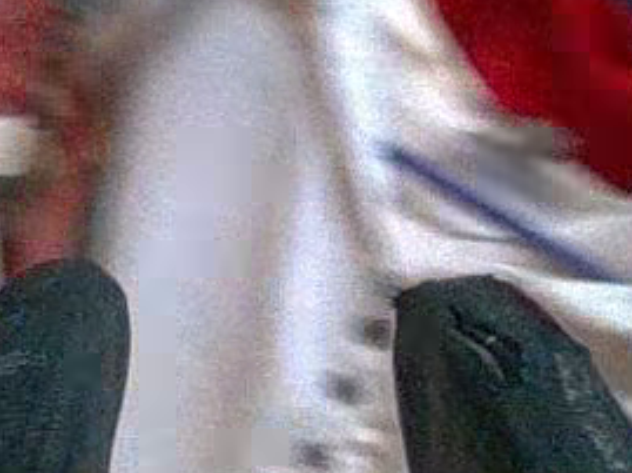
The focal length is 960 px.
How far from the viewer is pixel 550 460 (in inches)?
2.75

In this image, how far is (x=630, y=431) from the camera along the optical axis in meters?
0.074

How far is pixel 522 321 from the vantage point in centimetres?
8.7

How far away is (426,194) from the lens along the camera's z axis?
0.937 ft

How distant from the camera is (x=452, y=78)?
373 millimetres

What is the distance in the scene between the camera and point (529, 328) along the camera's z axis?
0.085 metres
